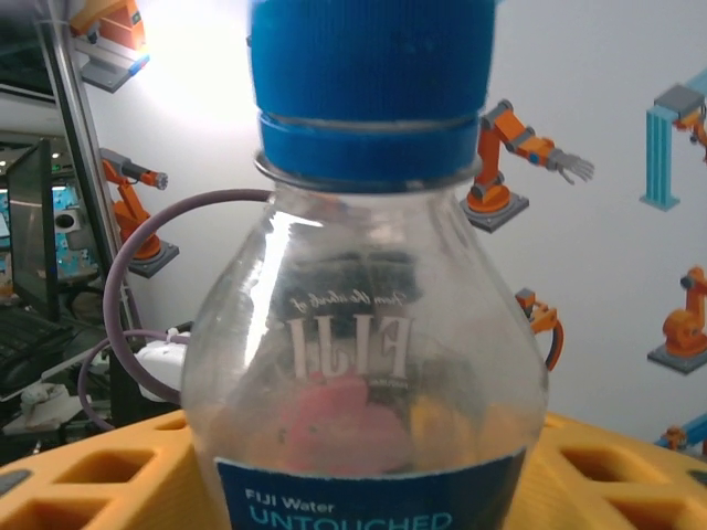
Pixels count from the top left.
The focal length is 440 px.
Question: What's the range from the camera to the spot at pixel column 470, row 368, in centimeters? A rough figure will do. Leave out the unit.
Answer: 7

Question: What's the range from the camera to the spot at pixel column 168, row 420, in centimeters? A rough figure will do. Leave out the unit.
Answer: 8

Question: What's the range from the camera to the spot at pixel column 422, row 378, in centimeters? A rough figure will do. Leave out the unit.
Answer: 6

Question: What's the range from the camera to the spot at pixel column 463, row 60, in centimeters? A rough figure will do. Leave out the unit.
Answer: 6

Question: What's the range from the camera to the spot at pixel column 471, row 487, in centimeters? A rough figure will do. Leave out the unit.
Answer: 7

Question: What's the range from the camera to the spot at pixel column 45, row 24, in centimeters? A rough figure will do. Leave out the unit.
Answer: 64

